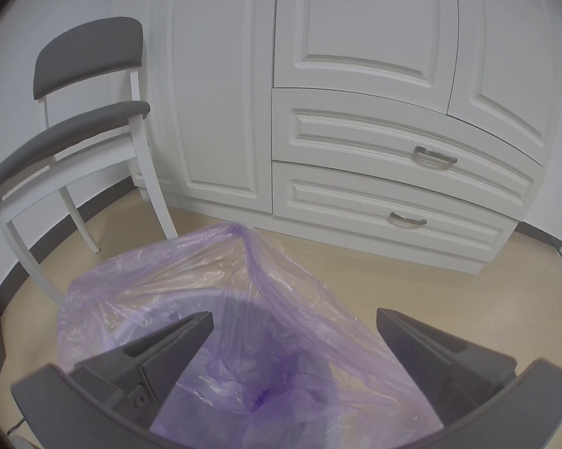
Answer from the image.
Pick the nearer of pixel 209,195 and pixel 354,260.
That would be pixel 354,260.
Pick the nearer of pixel 174,105 and pixel 228,73.
That would be pixel 228,73.
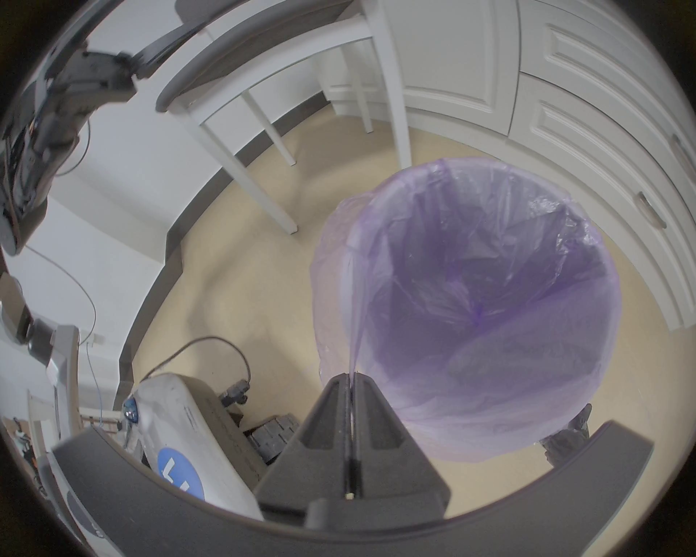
Pick the nearer of pixel 188,308 and pixel 451,143.
That would be pixel 451,143.
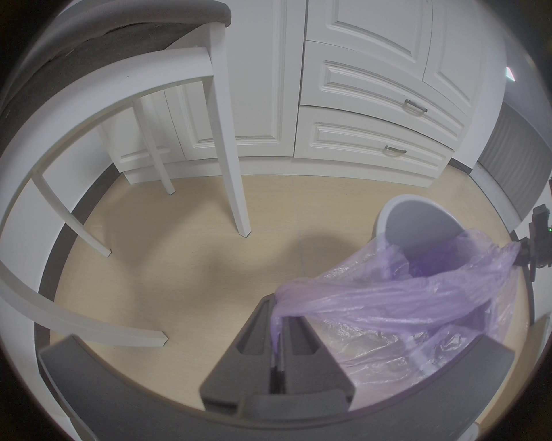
Pick the nearer of pixel 333,228 and pixel 215,93.
That would be pixel 215,93.
